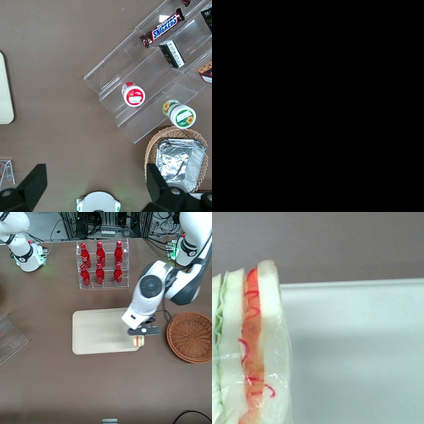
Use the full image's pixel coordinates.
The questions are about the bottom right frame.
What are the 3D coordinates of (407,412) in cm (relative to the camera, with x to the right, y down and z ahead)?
(11.2, 12.1, 39.4)

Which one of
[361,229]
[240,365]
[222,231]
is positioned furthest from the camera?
[361,229]

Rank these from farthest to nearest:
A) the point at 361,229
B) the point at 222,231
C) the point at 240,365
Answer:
1. the point at 361,229
2. the point at 222,231
3. the point at 240,365

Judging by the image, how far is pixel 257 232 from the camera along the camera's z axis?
343 millimetres

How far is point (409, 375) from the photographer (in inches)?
15.29

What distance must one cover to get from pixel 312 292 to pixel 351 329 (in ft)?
0.21

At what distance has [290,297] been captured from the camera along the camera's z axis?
354mm

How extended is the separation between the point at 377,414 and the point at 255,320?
29.0 cm

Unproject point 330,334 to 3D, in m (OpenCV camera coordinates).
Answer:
(0.014, 0.020, 0.367)

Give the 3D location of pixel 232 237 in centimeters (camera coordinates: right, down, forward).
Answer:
(-9.8, -9.2, 33.8)

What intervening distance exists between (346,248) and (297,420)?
217 mm

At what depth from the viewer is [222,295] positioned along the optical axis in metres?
0.16

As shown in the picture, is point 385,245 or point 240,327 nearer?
point 240,327

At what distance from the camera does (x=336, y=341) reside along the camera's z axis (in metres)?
0.37

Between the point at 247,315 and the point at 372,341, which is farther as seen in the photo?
the point at 372,341

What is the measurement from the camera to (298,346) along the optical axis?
0.36 m

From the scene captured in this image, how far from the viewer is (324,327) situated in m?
0.36

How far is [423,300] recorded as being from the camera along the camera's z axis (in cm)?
38.0

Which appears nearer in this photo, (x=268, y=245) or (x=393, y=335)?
(x=268, y=245)

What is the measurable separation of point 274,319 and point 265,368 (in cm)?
2.6

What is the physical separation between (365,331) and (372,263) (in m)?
0.08

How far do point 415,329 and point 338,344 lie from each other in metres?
0.10

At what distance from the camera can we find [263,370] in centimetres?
13.6
